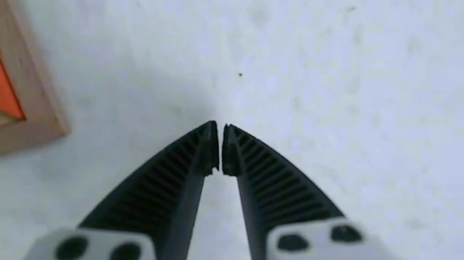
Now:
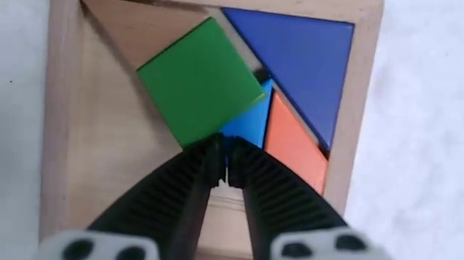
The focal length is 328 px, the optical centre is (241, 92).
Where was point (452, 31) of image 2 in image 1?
out of view
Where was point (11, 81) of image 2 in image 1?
out of view
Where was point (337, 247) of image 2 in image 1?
on the gripper
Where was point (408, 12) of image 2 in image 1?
out of view
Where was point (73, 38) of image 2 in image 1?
out of view
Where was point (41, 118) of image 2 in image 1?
out of view
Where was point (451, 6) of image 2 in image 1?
out of view
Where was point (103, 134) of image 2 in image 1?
out of view
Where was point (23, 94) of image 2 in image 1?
out of view
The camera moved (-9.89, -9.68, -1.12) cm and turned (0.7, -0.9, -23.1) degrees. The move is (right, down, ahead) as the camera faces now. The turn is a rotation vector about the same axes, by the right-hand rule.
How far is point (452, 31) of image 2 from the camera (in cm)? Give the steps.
Match in image 1: out of view, so can't triangulate
Estimated depth ≈ 12.4 cm
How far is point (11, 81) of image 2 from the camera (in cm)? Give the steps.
Match in image 1: out of view, so can't triangulate
Estimated depth ≈ 13.1 cm
